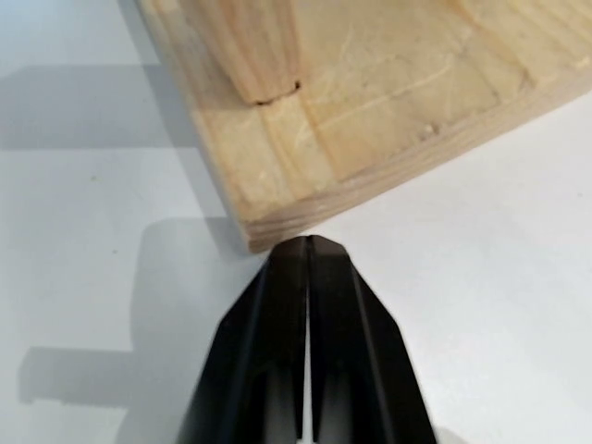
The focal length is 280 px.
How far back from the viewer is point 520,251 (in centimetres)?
10.1

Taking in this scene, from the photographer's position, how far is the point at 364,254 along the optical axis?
0.101m

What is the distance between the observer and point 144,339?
0.293ft

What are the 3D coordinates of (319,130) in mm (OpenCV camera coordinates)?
(6, -30, 80)

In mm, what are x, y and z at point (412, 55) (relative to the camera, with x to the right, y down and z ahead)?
(36, -57, 90)

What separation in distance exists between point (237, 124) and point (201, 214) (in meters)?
0.037

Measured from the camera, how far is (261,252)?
4.00 inches

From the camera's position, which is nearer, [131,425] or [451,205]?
[131,425]

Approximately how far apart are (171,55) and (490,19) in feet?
0.354

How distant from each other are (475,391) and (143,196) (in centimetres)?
13.1

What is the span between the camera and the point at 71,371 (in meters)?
0.087

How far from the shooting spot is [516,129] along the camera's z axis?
4.46 inches

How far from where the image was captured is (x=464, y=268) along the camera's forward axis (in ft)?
0.326

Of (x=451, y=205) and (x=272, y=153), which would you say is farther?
(x=451, y=205)

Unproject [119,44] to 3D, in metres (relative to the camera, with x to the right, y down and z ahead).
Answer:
(-0.081, -0.086, 0.125)

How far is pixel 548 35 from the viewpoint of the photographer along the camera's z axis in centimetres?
9.3

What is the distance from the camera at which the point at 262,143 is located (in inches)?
3.14

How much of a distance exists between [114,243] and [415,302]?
10.7 cm

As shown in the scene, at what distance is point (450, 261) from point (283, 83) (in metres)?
0.081

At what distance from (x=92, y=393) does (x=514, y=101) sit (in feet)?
0.525
